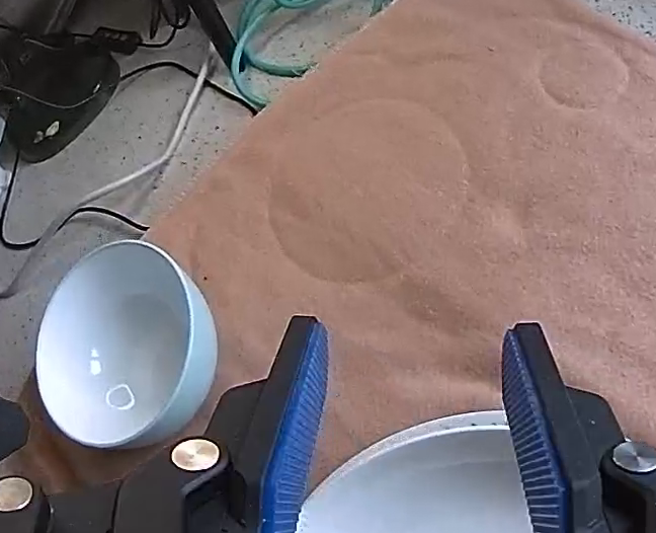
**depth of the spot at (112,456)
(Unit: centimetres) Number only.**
34.4

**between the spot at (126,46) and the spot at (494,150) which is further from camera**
spot at (126,46)

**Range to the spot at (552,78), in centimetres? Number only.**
34.2

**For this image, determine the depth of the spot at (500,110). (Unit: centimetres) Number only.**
34.4

